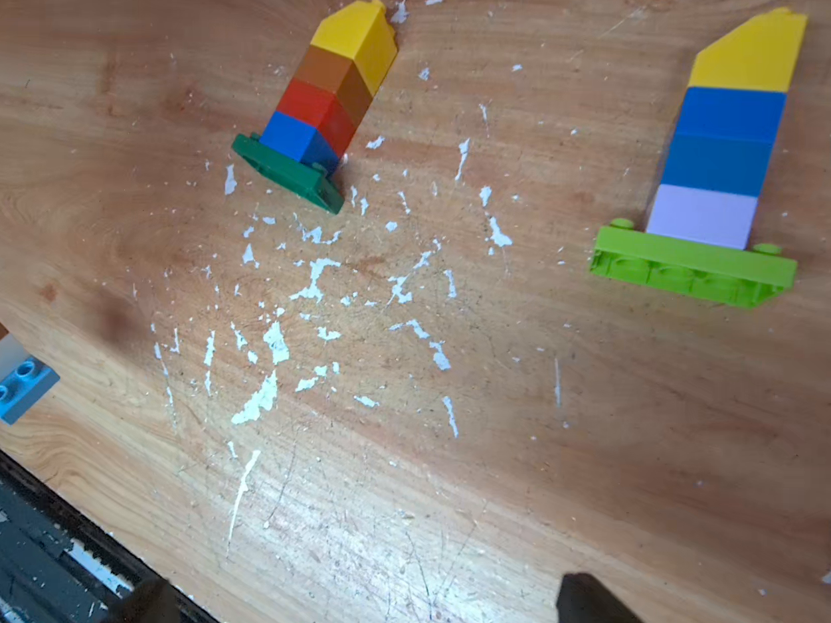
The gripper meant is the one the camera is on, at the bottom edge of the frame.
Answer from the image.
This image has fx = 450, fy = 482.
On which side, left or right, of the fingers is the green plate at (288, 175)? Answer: left
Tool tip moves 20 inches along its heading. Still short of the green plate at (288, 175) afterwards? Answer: no
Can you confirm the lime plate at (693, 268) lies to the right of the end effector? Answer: yes
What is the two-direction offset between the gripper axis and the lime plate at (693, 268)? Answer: 0.121 meters right, 0.037 meters up
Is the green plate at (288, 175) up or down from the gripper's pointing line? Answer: up
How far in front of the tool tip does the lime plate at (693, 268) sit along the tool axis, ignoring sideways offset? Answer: 0.100 meters
